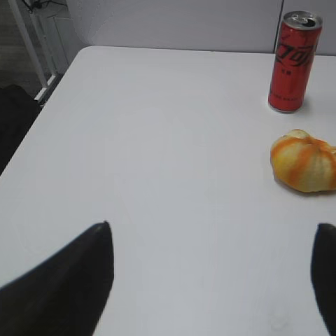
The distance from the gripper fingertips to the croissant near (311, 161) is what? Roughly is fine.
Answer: 0.30 m
